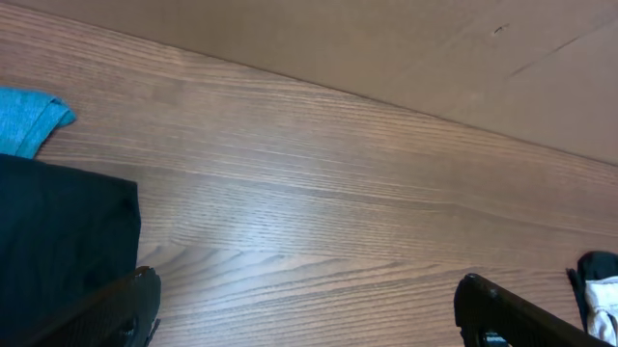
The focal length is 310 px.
- Is distance camera to the black garment at column 59, row 241 smaller than 10 cm? Write 1 for yes and 0 for no.
- 0
- Of pixel column 14, row 127 and pixel column 537, row 114, which one is farther from the camera?
- Pixel column 537, row 114.
- Hey, which is nearer the camera, pixel column 489, row 208 or pixel column 139, row 33?
- Pixel column 139, row 33.
- How far is pixel column 441, row 141 from where the picture was taken? A rough figure will do.
- 56 cm.
